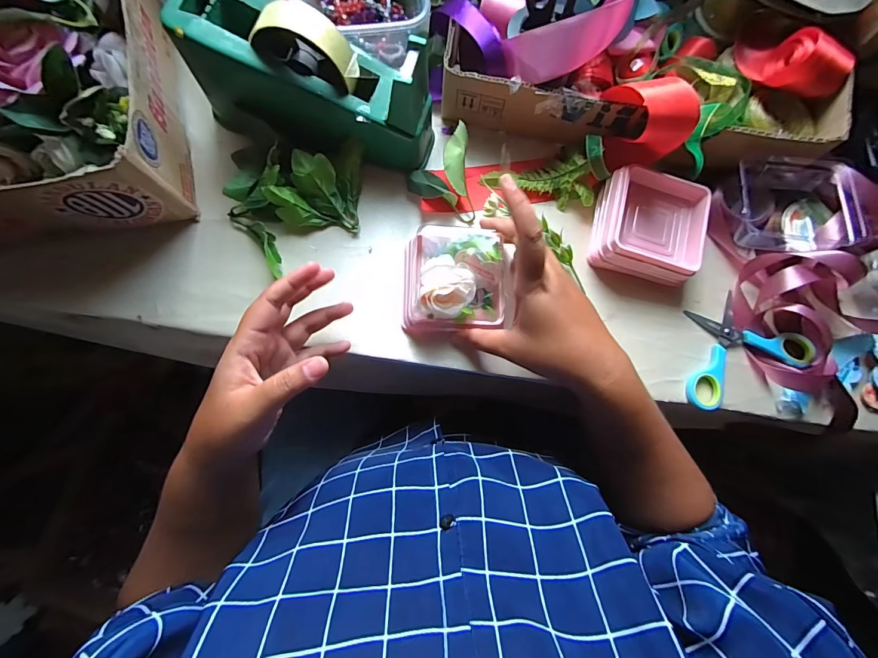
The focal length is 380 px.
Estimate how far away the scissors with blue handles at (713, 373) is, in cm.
35.5
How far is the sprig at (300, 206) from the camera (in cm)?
34.9
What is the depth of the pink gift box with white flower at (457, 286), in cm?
33.3
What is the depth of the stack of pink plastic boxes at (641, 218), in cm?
35.5
